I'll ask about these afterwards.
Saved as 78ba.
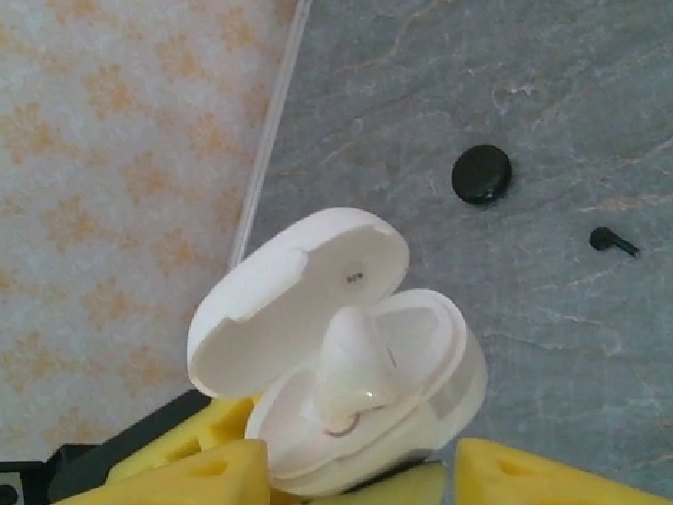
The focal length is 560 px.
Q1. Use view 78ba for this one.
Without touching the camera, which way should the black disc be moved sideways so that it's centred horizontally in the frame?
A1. left

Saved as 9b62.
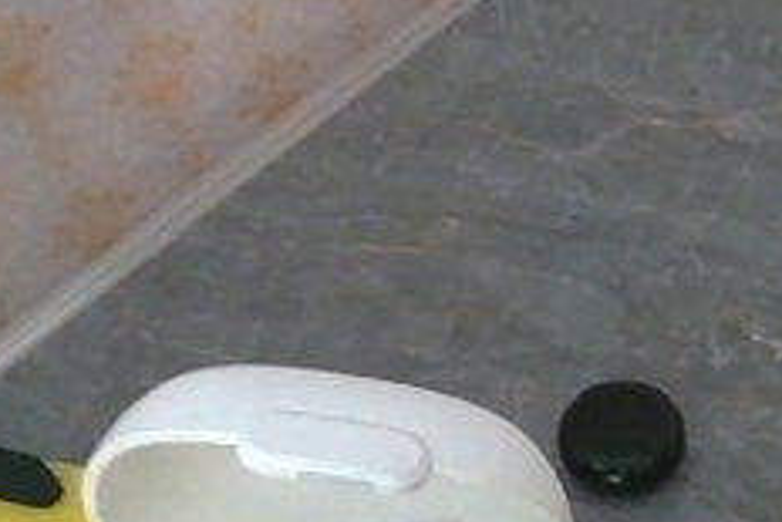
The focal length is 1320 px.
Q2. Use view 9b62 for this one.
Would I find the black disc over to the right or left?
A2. right

